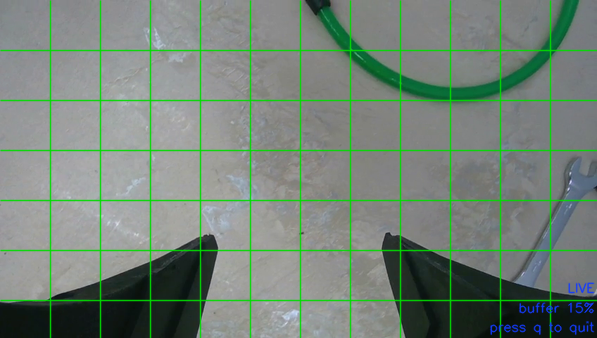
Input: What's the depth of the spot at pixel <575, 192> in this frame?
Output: 0.294 metres
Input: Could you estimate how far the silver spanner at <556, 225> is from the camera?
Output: 0.294 metres
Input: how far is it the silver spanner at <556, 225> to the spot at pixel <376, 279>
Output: 0.184 metres
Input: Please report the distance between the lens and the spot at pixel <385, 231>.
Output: 0.289 metres
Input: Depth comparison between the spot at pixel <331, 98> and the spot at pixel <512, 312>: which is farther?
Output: the spot at pixel <331, 98>
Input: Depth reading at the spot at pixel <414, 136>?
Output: 0.290 metres
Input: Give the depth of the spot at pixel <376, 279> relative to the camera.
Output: 0.289 metres
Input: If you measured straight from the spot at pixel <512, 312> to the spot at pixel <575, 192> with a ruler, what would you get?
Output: 0.325 metres
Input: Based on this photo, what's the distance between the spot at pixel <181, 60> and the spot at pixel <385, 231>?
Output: 0.247 metres
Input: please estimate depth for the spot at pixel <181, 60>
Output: 0.279 metres
